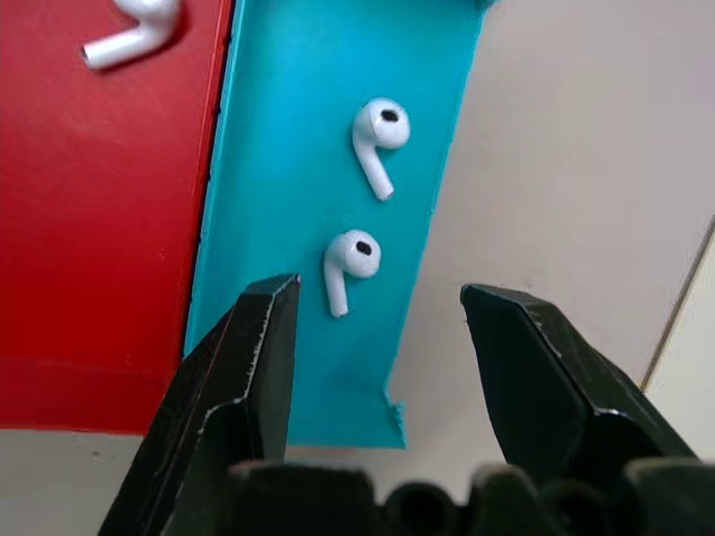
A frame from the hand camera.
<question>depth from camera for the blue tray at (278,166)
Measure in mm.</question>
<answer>Around 132mm.</answer>
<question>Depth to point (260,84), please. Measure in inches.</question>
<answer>Estimated at 4.9in.</answer>
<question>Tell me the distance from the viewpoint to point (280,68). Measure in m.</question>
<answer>Estimated at 0.125m.</answer>
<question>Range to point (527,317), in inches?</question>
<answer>I'd say 3.0in.</answer>
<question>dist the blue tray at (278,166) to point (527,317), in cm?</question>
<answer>About 8.6cm.</answer>
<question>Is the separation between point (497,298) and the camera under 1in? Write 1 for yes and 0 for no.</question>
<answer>0</answer>
